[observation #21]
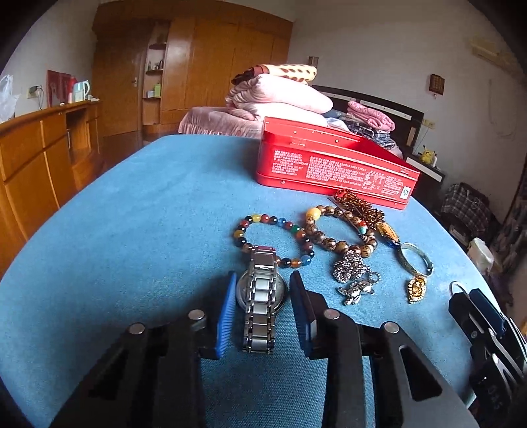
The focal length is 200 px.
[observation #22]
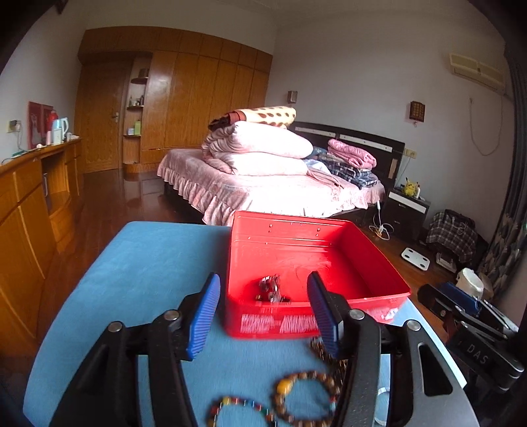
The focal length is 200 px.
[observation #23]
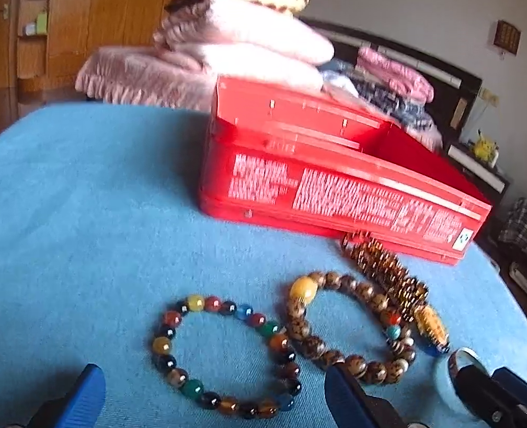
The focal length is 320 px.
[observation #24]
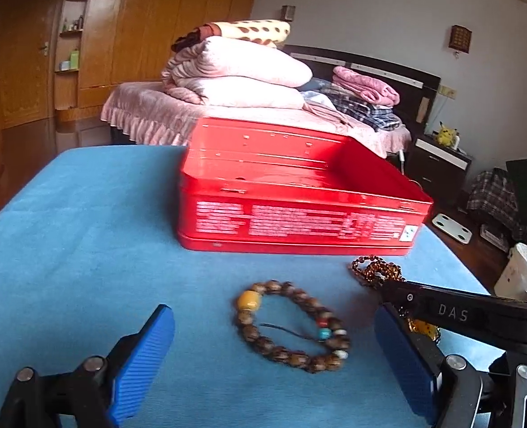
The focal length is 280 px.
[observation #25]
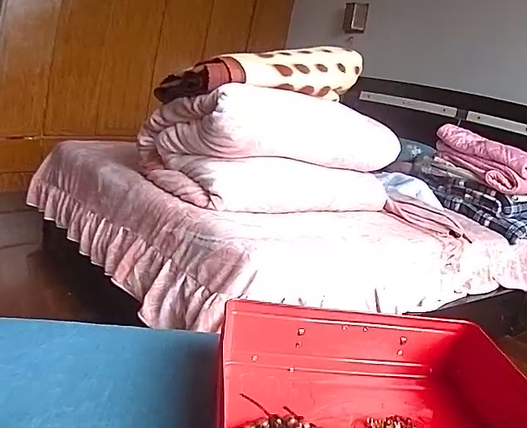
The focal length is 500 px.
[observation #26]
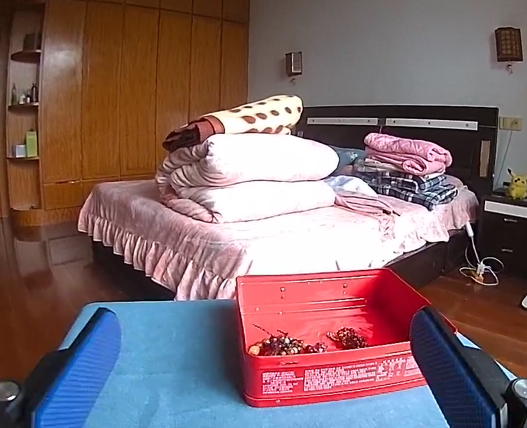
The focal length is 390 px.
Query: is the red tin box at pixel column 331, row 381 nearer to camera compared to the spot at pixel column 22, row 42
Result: yep
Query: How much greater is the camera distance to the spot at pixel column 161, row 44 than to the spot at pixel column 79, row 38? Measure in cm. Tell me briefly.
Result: Depth difference is 53.3cm.
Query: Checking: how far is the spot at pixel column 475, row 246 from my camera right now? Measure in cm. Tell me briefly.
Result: Approximately 214.6cm.
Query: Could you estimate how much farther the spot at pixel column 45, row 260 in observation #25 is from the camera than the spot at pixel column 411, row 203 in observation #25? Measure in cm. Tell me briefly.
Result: Roughly 49.8cm.
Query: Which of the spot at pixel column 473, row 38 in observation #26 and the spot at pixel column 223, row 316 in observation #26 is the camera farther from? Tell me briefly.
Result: The spot at pixel column 473, row 38 in observation #26.
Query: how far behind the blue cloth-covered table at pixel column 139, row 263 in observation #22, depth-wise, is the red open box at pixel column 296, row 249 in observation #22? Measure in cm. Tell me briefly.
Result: I'd say 11.9cm.
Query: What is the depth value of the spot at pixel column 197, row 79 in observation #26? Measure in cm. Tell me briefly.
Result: Approximately 386.4cm.
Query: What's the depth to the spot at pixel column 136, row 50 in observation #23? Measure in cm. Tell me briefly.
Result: It's 162.6cm away.
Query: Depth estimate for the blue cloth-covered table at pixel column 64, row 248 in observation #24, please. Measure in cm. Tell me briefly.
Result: Approximately 20.1cm.
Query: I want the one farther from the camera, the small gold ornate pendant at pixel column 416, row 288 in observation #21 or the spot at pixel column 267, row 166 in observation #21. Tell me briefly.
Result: The spot at pixel column 267, row 166 in observation #21 is farther.
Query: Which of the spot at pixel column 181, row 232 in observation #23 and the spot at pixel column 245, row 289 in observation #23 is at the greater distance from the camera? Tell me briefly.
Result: The spot at pixel column 181, row 232 in observation #23, it's more distant.
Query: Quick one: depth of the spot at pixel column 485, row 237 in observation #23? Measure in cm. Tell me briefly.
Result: Looks like 191.6cm.
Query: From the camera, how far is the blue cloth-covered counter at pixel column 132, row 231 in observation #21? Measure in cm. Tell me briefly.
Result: Looks like 15.2cm.
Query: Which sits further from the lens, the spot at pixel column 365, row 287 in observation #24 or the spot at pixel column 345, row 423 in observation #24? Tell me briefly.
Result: I'd go with the spot at pixel column 365, row 287 in observation #24.
